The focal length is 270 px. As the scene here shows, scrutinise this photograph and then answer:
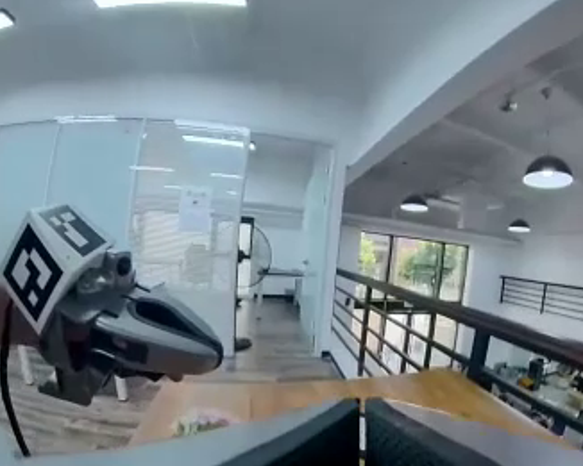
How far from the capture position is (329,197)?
9.582ft

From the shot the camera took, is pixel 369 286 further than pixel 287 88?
No

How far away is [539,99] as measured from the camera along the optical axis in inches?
92.26

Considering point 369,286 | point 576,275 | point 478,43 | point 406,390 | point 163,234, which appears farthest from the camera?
point 576,275

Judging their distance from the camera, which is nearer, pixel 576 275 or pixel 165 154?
pixel 165 154

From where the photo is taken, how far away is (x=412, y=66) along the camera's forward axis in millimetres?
1683

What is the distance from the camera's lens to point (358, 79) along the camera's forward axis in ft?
9.495

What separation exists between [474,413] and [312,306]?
8.896ft

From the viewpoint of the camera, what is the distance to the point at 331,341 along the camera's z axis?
112.33 inches

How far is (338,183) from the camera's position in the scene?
291.4 cm

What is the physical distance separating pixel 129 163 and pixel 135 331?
10.042 ft

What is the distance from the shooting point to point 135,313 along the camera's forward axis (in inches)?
8.76

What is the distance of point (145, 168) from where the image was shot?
2761mm

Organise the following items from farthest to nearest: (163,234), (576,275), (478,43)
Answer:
(576,275) → (163,234) → (478,43)

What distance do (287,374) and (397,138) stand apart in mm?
2336

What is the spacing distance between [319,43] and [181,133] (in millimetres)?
1686

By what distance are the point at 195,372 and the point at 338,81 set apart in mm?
3287

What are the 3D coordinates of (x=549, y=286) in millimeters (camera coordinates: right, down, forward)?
(5863, 1091, 4285)

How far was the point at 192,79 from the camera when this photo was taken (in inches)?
110.23

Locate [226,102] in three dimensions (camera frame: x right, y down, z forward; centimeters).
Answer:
(-71.6, -135.4, 282.3)

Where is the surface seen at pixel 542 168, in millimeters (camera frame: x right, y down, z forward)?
(2253, -704, 1806)

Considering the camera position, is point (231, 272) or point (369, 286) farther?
point (231, 272)

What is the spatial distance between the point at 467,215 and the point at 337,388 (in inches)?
210.39
